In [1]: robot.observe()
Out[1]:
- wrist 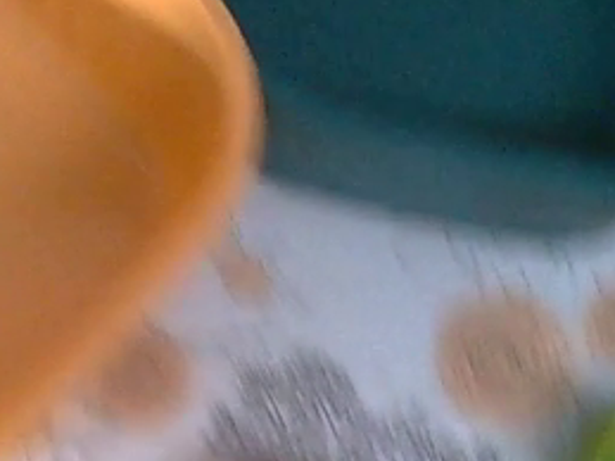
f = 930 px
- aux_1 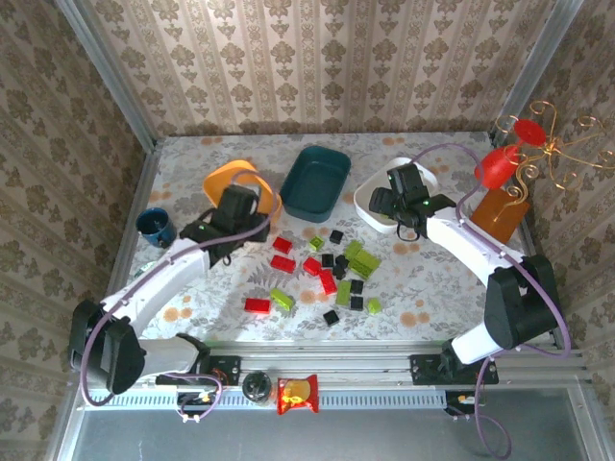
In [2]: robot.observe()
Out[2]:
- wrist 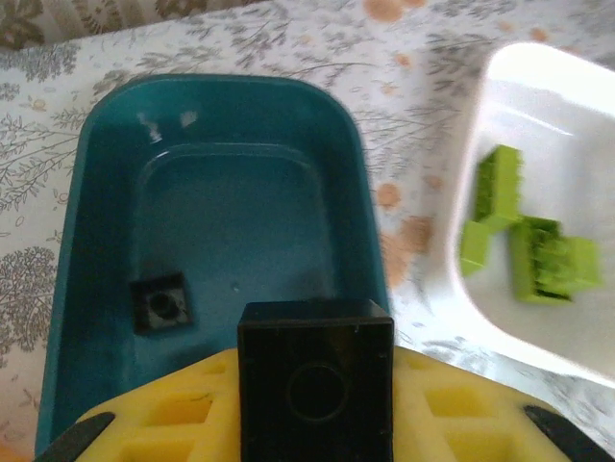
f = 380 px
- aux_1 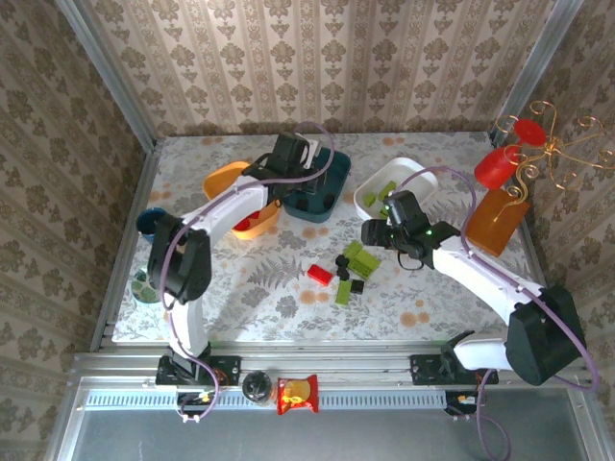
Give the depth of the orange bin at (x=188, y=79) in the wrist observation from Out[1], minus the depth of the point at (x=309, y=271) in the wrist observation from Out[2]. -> -1.7 inches.
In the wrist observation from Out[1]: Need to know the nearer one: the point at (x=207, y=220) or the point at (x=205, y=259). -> The point at (x=207, y=220).
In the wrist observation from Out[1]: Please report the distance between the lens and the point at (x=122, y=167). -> 10.3 inches.
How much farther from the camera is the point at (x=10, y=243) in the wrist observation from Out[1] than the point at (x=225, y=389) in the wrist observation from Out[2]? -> 7.0 inches.
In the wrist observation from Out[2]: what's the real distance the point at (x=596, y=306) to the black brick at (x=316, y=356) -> 12.1 inches.
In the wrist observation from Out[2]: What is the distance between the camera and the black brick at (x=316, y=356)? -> 3.0 inches.
